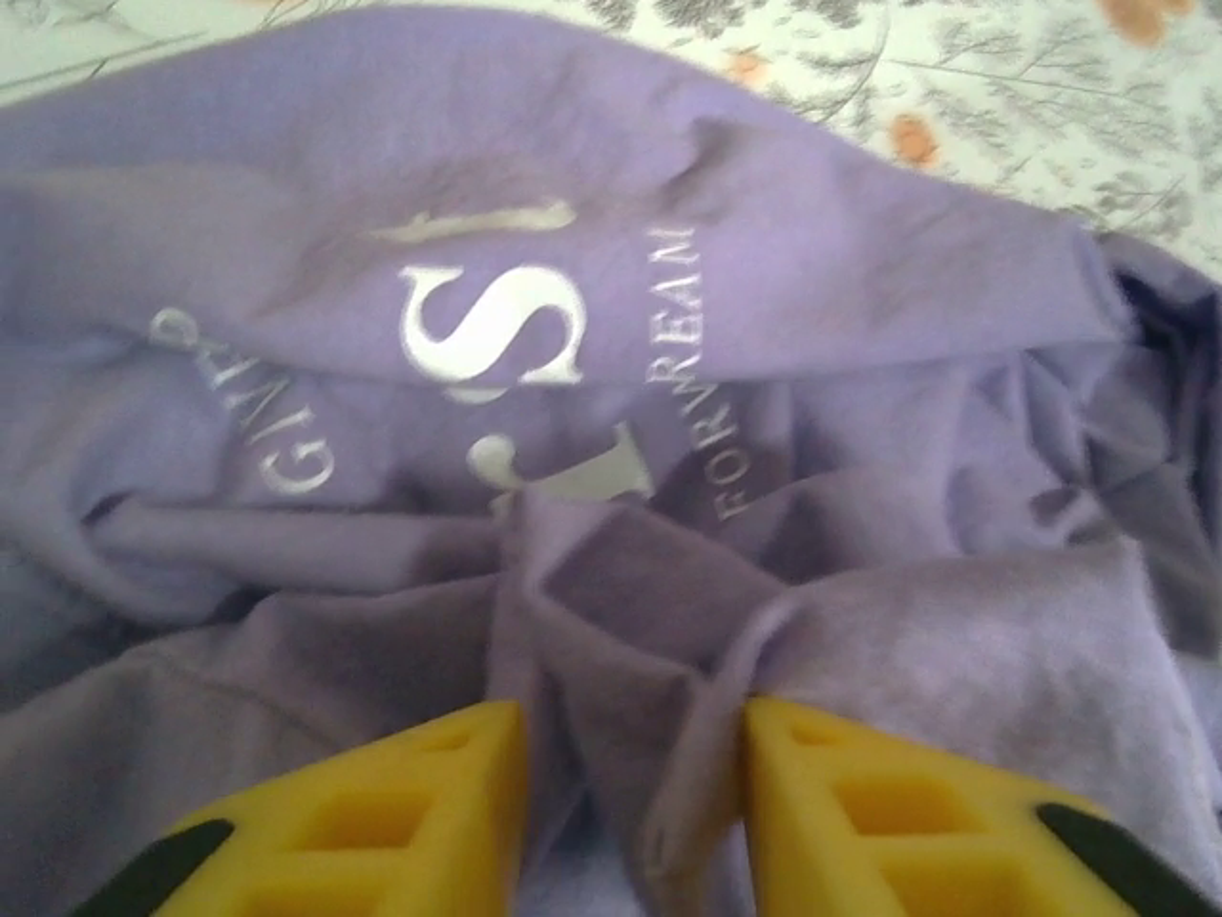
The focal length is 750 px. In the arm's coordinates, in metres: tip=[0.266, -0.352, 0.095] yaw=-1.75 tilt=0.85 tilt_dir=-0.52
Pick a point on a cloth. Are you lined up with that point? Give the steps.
Cloth: pixel (545, 377)
Where the gripper would land if lowered vertically: (631, 731)
Offset right in the picture ≈ -0.004 m
Offset up in the picture ≈ 0.062 m
Picture right, in the arm's axes = (cos(yaw), sin(yaw)) = (cos(-1.75), sin(-1.75)) = (-0.178, -0.984)
Picture up, in the arm's axes = (-sin(yaw), cos(yaw)) = (0.984, -0.178)
Move = offset right × picture right + offset up × picture up = -0.004 × (-0.178, -0.984) + 0.062 × (0.984, -0.178) = (0.062, -0.007) m
New position = tip + move = (0.266, -0.352) + (0.062, -0.007) = (0.328, -0.359) m
Distance to move = √(0.062² + (-0.007)²) = 0.062 m
Lined up (within 0.02 m)? 0.062 ≥ 0.02, so no
